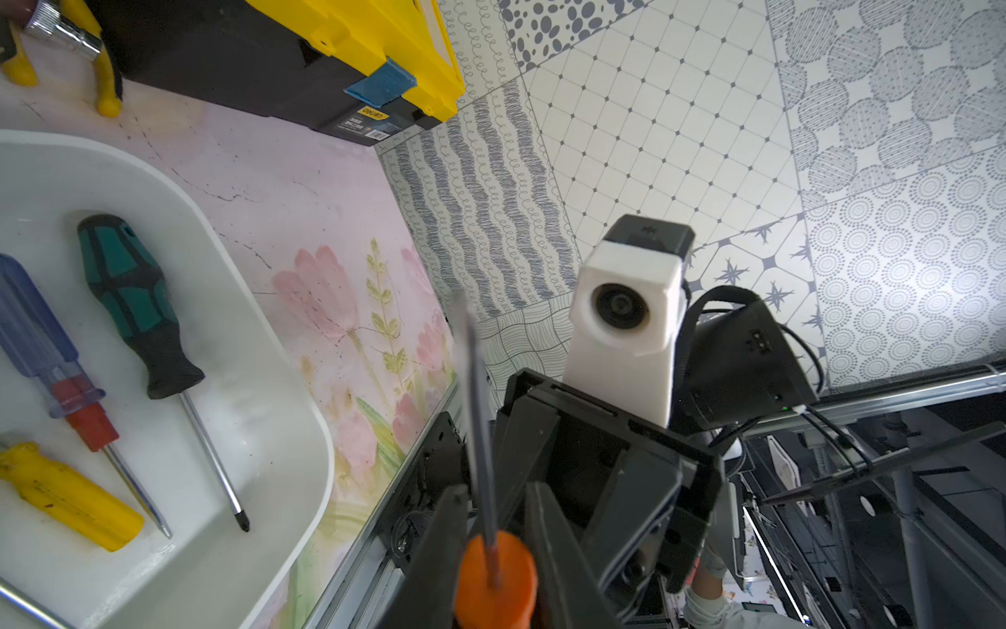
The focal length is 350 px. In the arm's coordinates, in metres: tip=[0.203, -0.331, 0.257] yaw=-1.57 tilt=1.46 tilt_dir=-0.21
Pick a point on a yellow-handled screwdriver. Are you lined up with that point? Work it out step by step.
Yellow-handled screwdriver: pixel (102, 507)
Where the gripper would land, going straight down: (47, 612)
Error right in the image ≈ -0.014 m (measured parallel to the ground, though from here the point appears right of the landing spot)
Error up in the image ≈ 0.036 m
Image right, in the arm's axes = (cos(yaw), sin(yaw)) = (cos(-1.57), sin(-1.57)) = (0.001, -1.000)
Image up, in the arm's axes = (-sin(yaw), cos(yaw)) = (1.000, 0.001)
Move = error right × image right + error up × image up = -0.014 × (0.001, -1.000) + 0.036 × (1.000, 0.001) = (0.036, 0.014) m
Goal = tip + move = (0.203, -0.331) + (0.036, 0.014) = (0.239, -0.317) m
Distance to move = √(0.036² + 0.014²) = 0.039 m
Lined up (within 0.02 m)? 0.039 ≥ 0.02, so no
